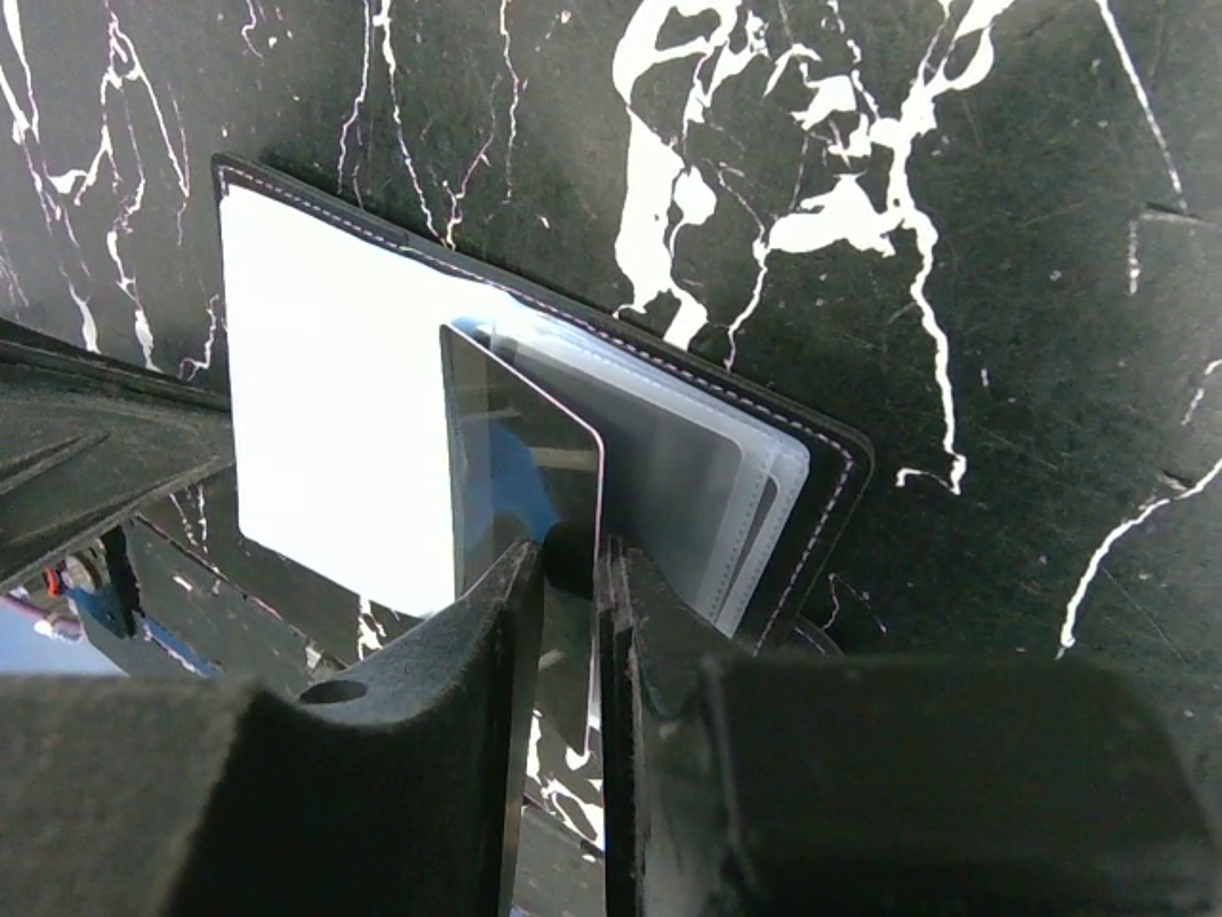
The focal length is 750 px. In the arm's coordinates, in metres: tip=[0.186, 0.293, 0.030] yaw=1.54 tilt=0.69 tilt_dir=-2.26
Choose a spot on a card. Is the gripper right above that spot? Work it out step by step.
Card: pixel (524, 459)
Where the gripper would land: (587, 537)
Offset right in the image ≈ -0.016 m
Offset up in the image ≈ 0.014 m
Image right, in the arm's axes = (cos(yaw), sin(yaw)) = (cos(1.54), sin(1.54)) = (0.031, 1.000)
Image up, in the arm's axes = (-sin(yaw), cos(yaw)) = (-1.000, 0.031)
Move = offset right × image right + offset up × image up = -0.016 × (0.031, 1.000) + 0.014 × (-1.000, 0.031) = (-0.014, -0.016) m
Goal = tip + move = (0.186, 0.293) + (-0.014, -0.016) = (0.172, 0.277) m
Length of the move = √((-0.014)² + (-0.016)²) = 0.021 m
Lined up (within 0.02 m)? 0.021 ≥ 0.02, so no
